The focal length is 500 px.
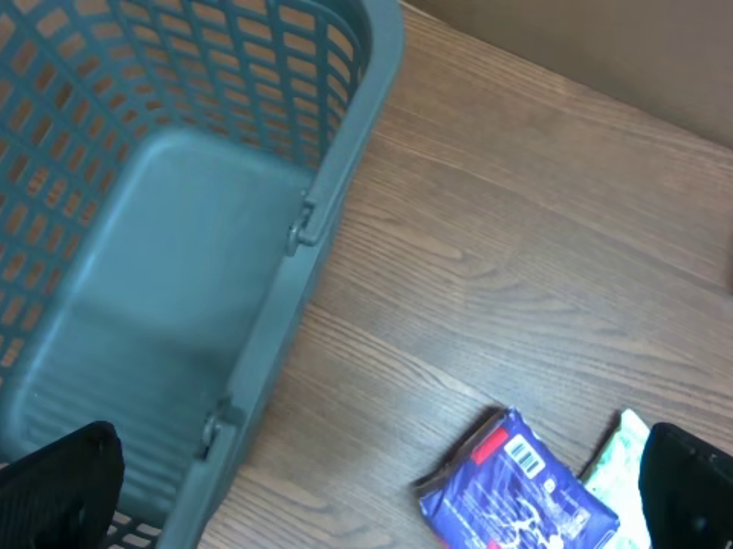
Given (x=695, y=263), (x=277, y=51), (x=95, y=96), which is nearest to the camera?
(x=277, y=51)

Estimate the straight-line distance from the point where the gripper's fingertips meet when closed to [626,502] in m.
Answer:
0.05

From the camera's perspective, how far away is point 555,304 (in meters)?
0.52

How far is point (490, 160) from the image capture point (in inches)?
21.97

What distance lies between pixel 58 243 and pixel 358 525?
0.39 metres

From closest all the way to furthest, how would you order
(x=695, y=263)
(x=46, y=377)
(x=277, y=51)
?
(x=277, y=51) → (x=46, y=377) → (x=695, y=263)

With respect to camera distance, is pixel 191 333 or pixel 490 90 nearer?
pixel 191 333

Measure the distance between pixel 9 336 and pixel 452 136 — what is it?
19.23 inches

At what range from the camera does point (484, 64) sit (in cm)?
58.9

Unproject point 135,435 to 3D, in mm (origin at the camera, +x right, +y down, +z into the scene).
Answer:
(-219, 153, 469)

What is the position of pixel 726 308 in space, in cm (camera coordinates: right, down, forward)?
(38.1, 3.7, 51.5)

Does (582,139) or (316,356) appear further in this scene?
(582,139)

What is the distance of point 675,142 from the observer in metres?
0.56

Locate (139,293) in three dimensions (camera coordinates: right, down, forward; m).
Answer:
(-0.229, 0.019, 0.503)

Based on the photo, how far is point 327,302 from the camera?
1.702 ft

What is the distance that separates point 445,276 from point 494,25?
30.7cm

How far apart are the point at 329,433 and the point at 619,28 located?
1.675 ft

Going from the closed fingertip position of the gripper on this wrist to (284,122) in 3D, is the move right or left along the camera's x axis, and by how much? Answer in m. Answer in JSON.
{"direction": "left", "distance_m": 0.074}

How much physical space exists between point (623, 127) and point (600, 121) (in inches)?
1.07

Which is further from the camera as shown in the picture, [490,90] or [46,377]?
[490,90]

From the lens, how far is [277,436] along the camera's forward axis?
1.597ft

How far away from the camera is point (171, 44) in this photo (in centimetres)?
39.4

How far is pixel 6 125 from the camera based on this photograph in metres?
0.36

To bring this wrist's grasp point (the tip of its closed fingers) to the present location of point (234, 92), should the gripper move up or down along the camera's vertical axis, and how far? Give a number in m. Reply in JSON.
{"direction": "up", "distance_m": 0.194}

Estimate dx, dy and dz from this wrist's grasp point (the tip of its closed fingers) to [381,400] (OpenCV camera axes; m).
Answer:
(0.014, 0.092, 0.399)

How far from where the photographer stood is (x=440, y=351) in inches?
19.91

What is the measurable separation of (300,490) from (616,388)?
13.01 inches
